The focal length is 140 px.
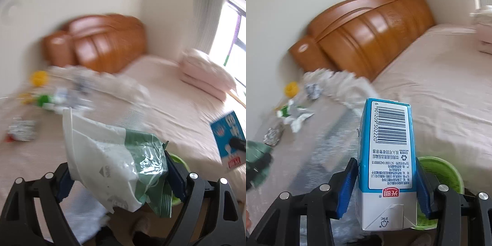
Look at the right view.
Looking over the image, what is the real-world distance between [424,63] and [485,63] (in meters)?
0.442

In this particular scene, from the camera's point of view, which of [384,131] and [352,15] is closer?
[384,131]

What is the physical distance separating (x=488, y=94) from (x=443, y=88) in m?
0.258

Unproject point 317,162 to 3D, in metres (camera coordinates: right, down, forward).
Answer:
(-0.130, 0.095, 0.319)

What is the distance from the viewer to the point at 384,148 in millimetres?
106

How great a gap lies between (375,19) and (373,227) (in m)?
1.062

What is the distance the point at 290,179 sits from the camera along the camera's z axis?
0.299 meters

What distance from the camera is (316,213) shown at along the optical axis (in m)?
0.055

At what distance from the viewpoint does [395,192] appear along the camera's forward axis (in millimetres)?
92

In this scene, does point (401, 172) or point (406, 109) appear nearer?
point (401, 172)

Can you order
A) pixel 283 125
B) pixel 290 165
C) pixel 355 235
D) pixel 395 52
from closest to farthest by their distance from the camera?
pixel 290 165 < pixel 283 125 < pixel 355 235 < pixel 395 52

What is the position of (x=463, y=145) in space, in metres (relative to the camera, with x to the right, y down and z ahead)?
(0.358, 0.085, 0.441)

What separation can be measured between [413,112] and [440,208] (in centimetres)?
61.4

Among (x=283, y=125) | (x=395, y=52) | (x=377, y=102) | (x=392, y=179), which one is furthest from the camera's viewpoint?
(x=395, y=52)

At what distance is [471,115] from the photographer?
49.7cm

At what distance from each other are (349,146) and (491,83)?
791mm

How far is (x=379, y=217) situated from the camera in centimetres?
8.4

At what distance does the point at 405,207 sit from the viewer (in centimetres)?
8.8

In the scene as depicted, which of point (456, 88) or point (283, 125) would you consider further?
point (456, 88)

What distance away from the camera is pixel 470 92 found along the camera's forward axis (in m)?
0.563

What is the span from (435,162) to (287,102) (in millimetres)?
700

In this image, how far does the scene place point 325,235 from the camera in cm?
4.3

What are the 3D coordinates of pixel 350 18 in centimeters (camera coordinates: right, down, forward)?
(-13.2, -66.3, 70.8)
